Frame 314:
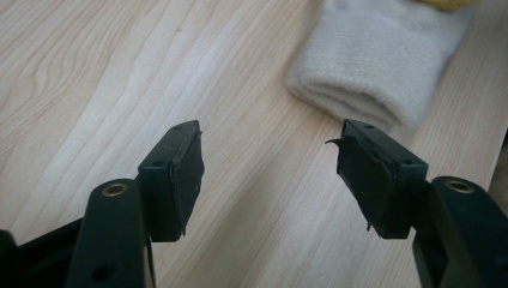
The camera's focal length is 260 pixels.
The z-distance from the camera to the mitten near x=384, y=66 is fourteen centimetres.
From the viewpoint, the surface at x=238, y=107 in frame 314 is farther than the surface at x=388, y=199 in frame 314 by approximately nine centimetres.
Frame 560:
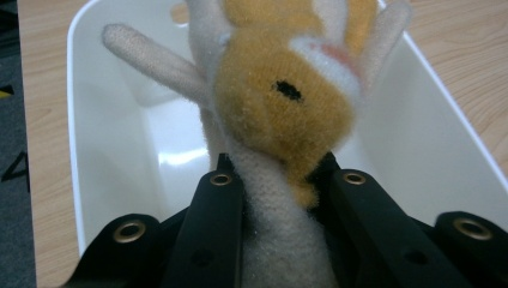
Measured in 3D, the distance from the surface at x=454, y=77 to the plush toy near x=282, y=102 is twenty-nine centimetres.
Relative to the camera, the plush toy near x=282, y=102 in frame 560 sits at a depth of eight centimetres.
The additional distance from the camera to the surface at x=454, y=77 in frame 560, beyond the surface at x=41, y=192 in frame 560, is six centimetres.
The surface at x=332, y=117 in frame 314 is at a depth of seventeen centimetres.
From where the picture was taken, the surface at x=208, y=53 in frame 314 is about eighteen centimetres away.
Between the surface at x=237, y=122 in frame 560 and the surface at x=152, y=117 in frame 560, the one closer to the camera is the surface at x=237, y=122 in frame 560.
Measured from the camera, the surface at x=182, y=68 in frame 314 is seventeen centimetres away.
